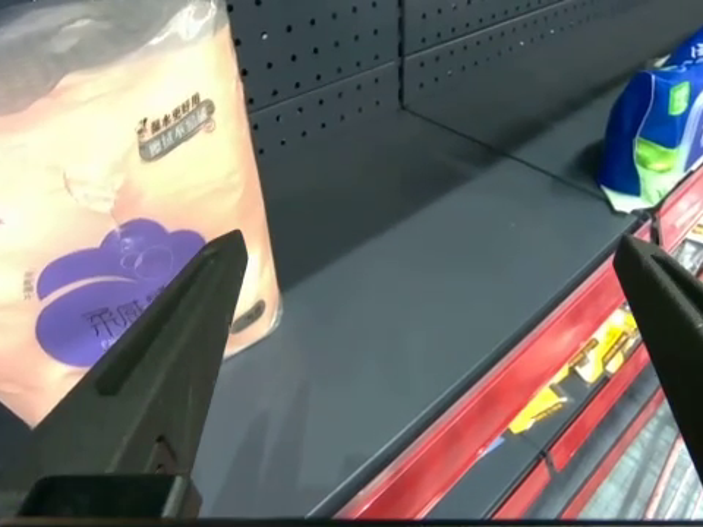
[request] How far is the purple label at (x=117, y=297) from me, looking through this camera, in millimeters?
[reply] 214mm
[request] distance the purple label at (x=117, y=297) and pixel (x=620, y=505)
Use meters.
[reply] 1.080m
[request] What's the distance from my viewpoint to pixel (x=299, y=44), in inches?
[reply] 15.5in
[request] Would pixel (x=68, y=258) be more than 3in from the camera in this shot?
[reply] Yes
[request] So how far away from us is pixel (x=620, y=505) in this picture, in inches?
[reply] 36.5in
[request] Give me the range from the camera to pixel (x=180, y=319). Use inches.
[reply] 3.9in
